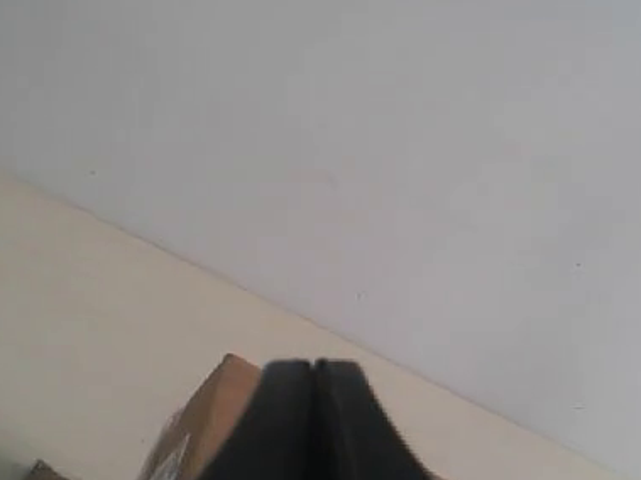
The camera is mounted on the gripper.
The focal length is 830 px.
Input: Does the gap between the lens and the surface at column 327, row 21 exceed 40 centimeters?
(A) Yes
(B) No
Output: A
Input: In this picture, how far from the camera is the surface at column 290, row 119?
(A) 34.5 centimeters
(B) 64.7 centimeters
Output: B
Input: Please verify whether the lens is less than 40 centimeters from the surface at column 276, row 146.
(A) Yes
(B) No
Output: B
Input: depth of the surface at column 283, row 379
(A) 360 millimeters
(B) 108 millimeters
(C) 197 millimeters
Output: B
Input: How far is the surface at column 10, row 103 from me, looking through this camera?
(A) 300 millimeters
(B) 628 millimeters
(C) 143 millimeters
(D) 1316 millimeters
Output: B
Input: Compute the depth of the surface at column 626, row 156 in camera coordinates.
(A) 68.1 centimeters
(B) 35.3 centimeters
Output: A
